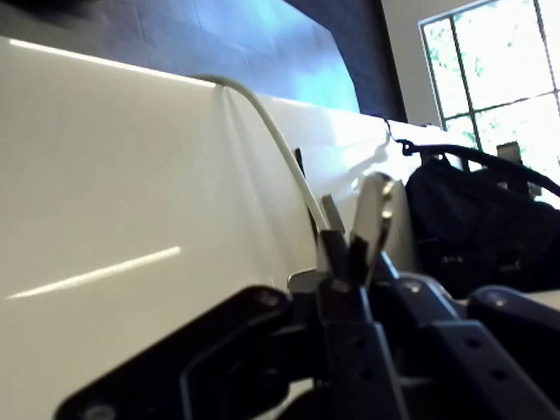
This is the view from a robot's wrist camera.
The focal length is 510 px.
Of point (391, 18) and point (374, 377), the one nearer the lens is point (374, 377).
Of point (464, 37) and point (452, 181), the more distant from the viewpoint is point (464, 37).
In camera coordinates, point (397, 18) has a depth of 17ft.
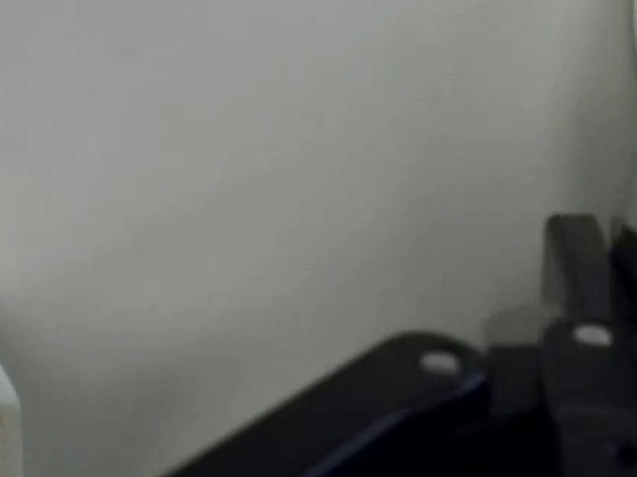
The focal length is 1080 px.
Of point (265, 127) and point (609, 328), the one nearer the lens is point (609, 328).
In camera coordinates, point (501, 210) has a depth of 1ft.
